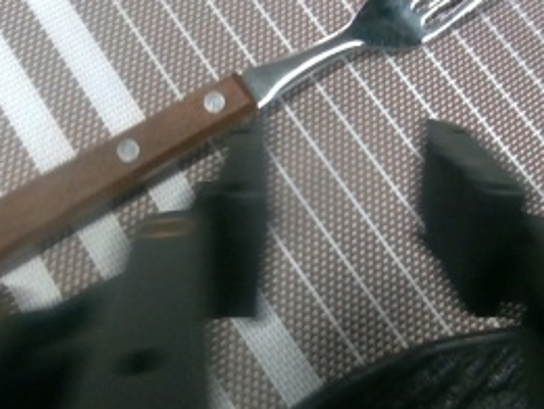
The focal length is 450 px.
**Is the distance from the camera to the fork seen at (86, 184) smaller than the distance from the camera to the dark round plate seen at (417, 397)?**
nope

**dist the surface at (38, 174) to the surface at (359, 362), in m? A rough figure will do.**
0.11 m

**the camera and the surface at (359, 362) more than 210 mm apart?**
nope

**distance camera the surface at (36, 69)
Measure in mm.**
147 mm

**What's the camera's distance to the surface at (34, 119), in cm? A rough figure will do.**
14 cm

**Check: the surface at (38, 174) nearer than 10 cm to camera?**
nope

